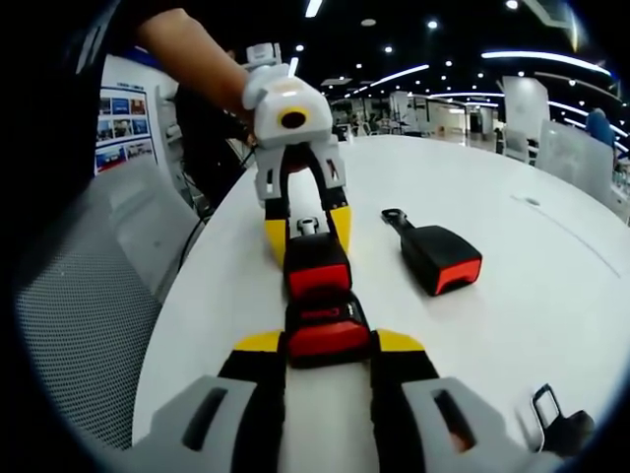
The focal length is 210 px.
[request] In this image, which is closer: the spot at (370, 123) or the spot at (153, 177)?
[reply] The spot at (153, 177).
[request] Figure out the depth difference between the spot at (356, 78) and the closer spot at (432, 264)
[reply] 429.6 cm.
[request] How much is the distance from the spot at (432, 264) to the spot at (153, 177)?
[reply] 41.1 cm.
